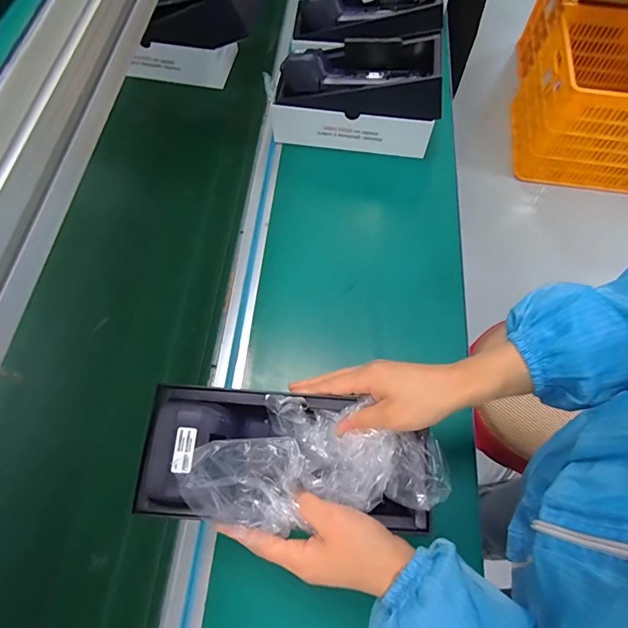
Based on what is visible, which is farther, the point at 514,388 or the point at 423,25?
the point at 423,25

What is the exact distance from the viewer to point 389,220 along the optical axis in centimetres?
80.3

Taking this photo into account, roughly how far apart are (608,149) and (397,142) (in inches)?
48.62

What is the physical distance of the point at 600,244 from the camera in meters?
1.634

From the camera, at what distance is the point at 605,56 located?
5.157 feet

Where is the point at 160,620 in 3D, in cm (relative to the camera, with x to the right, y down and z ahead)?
(-16.8, 33.4, 45.0)

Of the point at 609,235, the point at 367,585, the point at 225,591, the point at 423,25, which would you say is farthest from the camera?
the point at 609,235

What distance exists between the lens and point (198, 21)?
2.245 ft

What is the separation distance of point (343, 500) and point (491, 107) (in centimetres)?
186.1

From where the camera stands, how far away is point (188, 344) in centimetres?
59.0

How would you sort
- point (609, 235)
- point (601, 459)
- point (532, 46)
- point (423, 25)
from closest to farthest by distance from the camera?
point (601, 459)
point (423, 25)
point (609, 235)
point (532, 46)

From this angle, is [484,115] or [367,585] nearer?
[367,585]

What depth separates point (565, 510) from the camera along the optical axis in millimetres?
281

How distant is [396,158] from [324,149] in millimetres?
124

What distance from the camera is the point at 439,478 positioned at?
0.356 metres

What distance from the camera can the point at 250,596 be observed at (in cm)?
53.9

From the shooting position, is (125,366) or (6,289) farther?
(125,366)

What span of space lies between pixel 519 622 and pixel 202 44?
0.871 metres

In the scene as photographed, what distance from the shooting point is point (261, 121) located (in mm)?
713

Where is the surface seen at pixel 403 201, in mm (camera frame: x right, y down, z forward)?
(168, -212, 774)

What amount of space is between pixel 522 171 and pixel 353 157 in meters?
1.187

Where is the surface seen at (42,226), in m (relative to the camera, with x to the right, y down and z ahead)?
(-0.136, -0.044, 0.207)

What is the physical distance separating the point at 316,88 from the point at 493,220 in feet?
4.080
